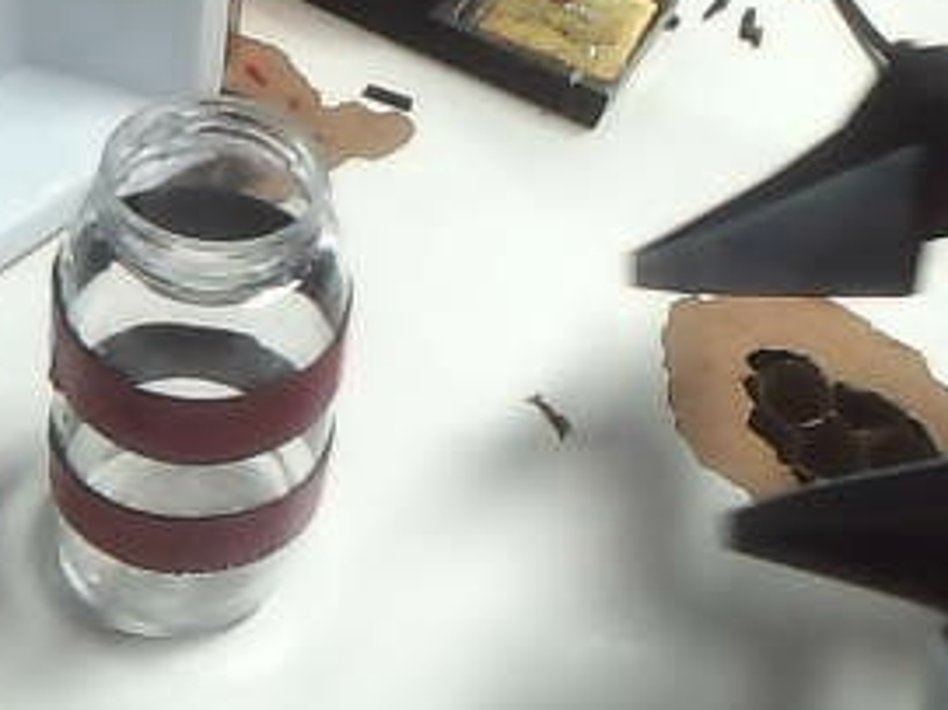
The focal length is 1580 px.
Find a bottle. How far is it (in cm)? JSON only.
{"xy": [197, 267], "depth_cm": 30.1}
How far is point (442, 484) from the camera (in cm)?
42.7
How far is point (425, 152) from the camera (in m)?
0.520
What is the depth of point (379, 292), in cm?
47.1
